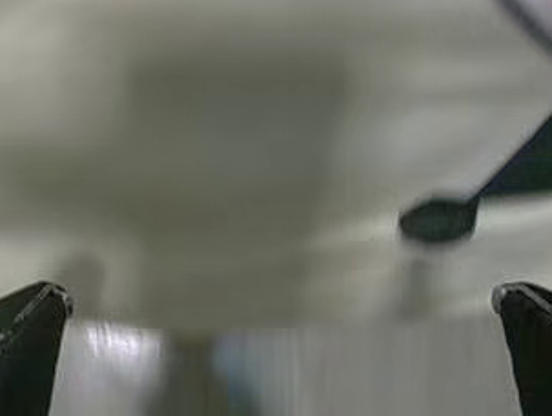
Q: Please tell me the depth of the surface at (421,0) as seen from the camera. A rough figure will do.
A: 15 cm.
Q: Camera distance of the surface at (529,183)? A rough figure will do.
A: 19 cm.
Q: Please tell me the depth of the surface at (299,72) as seen from the camera. A rough figure will do.
A: 16 cm.
Q: Quick sanity check: the surface at (454,20) more than 9 cm out from the camera?
A: Yes.
Q: Of the two, the surface at (363,90) and the surface at (465,201), which is closest to the camera?
A: The surface at (363,90).
Q: Tell me the distance between the camera and the surface at (201,33). A rough figure will do.
A: 15 cm.
Q: how far between the surface at (201,33) and the surface at (529,183)
A rough figure will do.
A: 9 cm.
